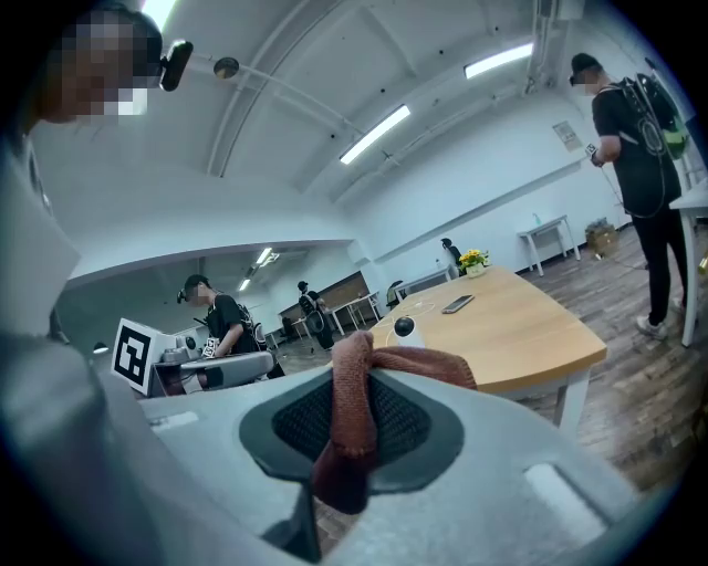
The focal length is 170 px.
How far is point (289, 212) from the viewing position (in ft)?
8.687

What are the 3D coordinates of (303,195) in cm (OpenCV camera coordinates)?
(-106.8, -179.0, 305.5)

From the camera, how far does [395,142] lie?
8.469ft

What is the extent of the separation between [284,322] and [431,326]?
582.3cm

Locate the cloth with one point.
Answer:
(360, 410)

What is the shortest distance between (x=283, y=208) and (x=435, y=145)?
3.131 meters

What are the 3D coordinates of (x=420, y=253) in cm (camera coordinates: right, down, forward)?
(139.0, -64.7, 344.1)

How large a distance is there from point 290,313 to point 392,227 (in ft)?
14.766

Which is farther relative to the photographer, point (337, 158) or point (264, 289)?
point (264, 289)

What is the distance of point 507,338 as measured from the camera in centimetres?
29.3

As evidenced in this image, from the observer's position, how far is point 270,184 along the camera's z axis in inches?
99.14

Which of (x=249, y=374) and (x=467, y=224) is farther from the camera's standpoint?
(x=467, y=224)

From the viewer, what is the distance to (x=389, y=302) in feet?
11.943

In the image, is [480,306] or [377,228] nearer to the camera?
[480,306]

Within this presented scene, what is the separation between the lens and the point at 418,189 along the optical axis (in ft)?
9.833

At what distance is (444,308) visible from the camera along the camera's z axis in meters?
0.672

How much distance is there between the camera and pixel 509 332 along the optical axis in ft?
1.018

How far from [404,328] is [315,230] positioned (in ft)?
9.569
